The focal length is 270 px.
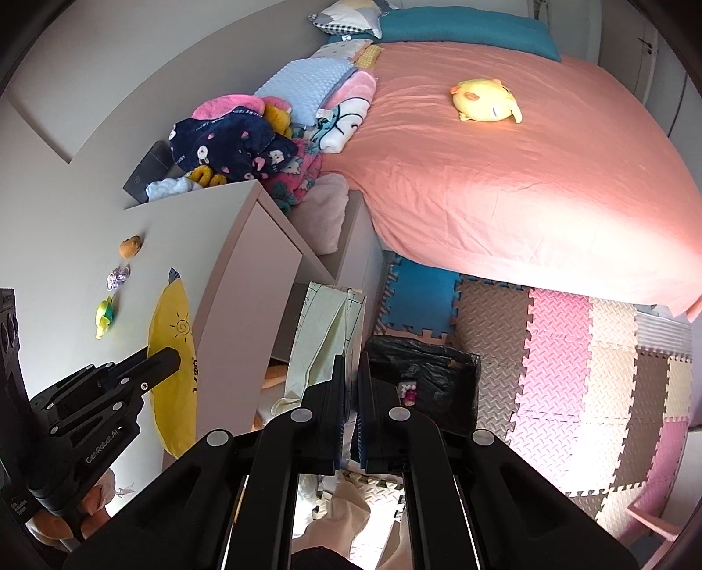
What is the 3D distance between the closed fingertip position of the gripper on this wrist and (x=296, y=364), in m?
0.029

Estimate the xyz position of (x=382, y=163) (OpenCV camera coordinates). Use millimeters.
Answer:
(83, -341, 637)

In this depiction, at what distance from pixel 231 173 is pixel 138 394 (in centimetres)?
52.1

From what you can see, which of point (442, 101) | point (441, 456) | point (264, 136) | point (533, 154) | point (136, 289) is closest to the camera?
point (441, 456)

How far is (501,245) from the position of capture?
2.215 ft

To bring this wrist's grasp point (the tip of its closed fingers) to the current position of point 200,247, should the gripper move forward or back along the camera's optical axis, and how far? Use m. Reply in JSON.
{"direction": "forward", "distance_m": 0.165}

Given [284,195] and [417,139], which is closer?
[284,195]

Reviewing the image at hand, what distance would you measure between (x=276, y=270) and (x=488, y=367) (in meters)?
0.753

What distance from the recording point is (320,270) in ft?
1.739

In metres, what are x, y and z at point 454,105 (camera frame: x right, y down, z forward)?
(0.338, -0.620, 0.672)

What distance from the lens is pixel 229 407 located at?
0.317 metres

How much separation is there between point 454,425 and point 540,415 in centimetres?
32.3

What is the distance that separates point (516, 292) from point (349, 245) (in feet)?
2.142

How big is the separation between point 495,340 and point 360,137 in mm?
781

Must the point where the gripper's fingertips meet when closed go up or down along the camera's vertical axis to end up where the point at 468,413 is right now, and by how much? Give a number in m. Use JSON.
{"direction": "down", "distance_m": 0.276}

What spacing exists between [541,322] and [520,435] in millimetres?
402

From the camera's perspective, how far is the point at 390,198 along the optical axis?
2.203 ft

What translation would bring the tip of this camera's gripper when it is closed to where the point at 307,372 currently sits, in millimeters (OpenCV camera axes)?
(-22, 1, -4)

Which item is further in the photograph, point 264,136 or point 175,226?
point 264,136

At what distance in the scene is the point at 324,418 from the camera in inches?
3.08

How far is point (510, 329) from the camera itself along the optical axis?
0.818 meters

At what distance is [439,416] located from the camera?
0.761 m

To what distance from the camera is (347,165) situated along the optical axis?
662mm

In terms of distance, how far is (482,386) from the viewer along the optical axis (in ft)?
2.559

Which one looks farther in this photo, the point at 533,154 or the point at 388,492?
the point at 388,492

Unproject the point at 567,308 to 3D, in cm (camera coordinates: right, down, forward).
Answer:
(80.9, 5.3, 76.6)

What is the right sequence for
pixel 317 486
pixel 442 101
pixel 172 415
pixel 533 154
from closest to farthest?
1. pixel 172 415
2. pixel 533 154
3. pixel 442 101
4. pixel 317 486
